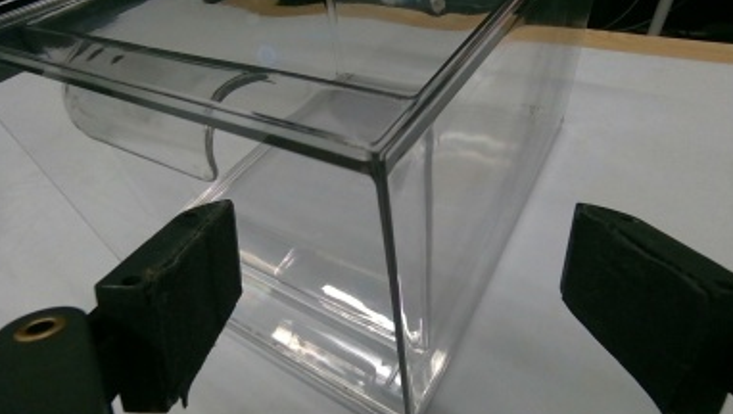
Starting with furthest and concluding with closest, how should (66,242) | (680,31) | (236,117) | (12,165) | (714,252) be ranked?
(680,31)
(12,165)
(66,242)
(714,252)
(236,117)

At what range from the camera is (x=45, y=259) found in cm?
21.5

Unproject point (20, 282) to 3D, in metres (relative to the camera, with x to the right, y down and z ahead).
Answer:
(-0.172, 0.038, 0.205)

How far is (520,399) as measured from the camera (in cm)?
13.9

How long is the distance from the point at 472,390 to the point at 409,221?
0.326 ft

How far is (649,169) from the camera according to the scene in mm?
209

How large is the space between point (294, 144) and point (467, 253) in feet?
0.249

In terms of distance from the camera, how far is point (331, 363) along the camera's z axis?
15.8cm

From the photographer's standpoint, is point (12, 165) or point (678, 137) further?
point (12, 165)

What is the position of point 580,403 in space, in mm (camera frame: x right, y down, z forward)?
(71, 65, 137)

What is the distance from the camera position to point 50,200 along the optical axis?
0.251 metres

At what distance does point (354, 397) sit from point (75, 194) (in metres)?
0.136

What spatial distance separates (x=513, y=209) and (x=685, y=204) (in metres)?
0.087

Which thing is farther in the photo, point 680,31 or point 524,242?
point 680,31

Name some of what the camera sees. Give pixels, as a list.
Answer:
- box [344, 173]

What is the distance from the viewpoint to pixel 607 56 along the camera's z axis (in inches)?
11.47

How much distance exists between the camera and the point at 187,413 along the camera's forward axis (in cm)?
15.1

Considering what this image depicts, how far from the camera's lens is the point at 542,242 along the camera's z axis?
0.184 m
